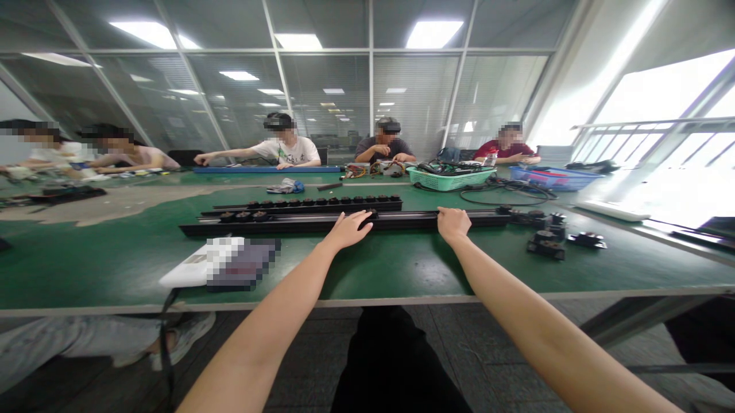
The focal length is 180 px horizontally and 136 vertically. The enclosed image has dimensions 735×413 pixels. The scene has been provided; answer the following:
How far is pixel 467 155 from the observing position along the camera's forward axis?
2.391 m

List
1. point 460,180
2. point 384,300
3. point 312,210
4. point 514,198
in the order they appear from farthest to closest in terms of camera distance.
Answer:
point 460,180 > point 514,198 > point 312,210 > point 384,300

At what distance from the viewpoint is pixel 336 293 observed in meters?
0.294

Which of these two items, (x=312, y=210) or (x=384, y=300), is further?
(x=312, y=210)

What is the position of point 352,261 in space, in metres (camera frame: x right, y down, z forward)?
(-0.035, 0.131, 0.363)

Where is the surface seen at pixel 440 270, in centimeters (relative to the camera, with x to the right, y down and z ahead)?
(13.8, 15.2, 35.2)

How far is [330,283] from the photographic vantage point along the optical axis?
31.1cm

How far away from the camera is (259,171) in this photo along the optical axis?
4.439 feet

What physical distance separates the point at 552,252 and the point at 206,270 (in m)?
0.663

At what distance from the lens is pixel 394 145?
67.91 inches

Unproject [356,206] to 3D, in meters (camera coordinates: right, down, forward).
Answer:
(-0.047, -0.025, 0.605)

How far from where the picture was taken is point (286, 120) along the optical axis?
4.753 ft

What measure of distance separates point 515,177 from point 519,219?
71.2 centimetres

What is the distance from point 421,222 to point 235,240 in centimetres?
48.2

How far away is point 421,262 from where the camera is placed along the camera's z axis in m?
0.369

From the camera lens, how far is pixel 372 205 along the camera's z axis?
613 mm

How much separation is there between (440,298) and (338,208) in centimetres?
43.0

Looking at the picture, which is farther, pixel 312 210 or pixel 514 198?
pixel 514 198

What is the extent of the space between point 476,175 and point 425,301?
2.954ft

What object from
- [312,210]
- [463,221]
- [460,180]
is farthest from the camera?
[460,180]

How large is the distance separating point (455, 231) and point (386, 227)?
0.571ft

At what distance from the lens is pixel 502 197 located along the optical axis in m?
0.788
